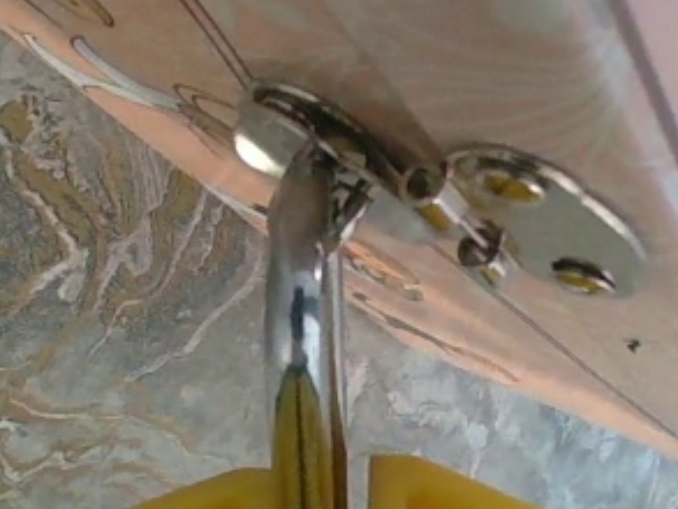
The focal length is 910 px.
Q: Okay, point (334,380) versus point (674,503): which one's closer to the camera?
A: point (334,380)
Q: How far would I have to move to get from the silvery shackle seen at (304,311) to the hasp seen at (480,202) in a straight line (millimetres)?
A: 19
Q: Compare point (524,373) with the hasp seen at (480,202): which one is closer to the camera?
A: hasp seen at (480,202)
Q: Tell me if point (211,255) is farther away than point (656,267).
A: Yes.
Q: Along the viewing direction, how far away is the silvery shackle seen at (304,311) (millimetres)?
A: 70
Q: From the camera, how far is point (336,207) (millimetres)?
A: 77
Q: For this image, determine the depth of point (676,234). Report lengths in millimetres.
A: 70
Q: Based on this photo, what's the distance between point (656,267) and point (211,255) (millimetres)?
A: 86
